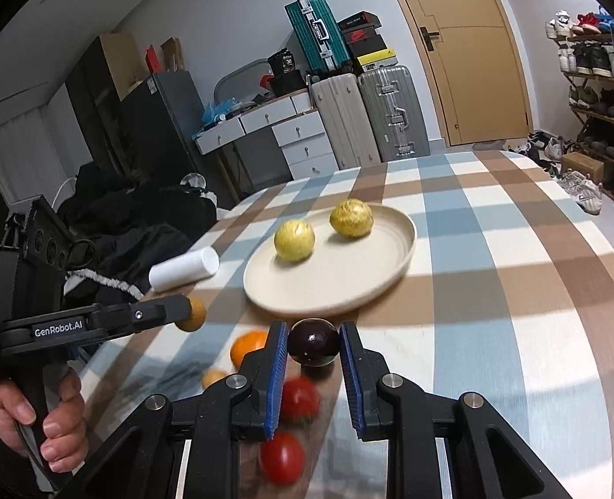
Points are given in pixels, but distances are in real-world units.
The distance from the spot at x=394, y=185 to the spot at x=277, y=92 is 1629 mm.
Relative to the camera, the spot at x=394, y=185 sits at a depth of 447 mm.
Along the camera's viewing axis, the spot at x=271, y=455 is 122 mm out.
